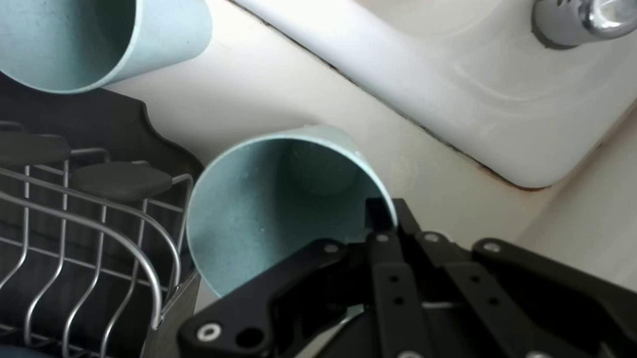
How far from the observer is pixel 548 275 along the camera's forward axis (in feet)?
0.346

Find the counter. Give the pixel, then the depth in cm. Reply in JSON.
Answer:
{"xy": [278, 95], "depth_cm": 28.1}

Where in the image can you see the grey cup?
(283, 199)

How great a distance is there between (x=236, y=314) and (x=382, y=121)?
0.715 ft

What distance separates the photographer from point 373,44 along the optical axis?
259 mm

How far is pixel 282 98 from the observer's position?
0.281 metres

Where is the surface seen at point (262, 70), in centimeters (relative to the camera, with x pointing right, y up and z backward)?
(-4.4, 8.4, -27.6)

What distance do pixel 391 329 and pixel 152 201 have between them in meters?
0.248

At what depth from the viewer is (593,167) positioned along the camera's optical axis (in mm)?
267

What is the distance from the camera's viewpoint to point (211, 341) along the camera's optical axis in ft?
0.268

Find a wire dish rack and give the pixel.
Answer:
(114,237)

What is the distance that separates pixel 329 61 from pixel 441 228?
162 millimetres

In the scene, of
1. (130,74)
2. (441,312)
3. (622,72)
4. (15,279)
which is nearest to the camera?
(441,312)

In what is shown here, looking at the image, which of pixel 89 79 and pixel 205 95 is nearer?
pixel 89 79

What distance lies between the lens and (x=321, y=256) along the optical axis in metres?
0.114

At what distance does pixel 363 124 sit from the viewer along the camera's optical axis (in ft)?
0.928

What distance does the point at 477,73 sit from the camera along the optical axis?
0.855ft

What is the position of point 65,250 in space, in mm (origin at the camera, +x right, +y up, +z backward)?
(-206, -56, -294)

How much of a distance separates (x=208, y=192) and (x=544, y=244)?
0.252 metres

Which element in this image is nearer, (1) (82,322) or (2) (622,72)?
(2) (622,72)
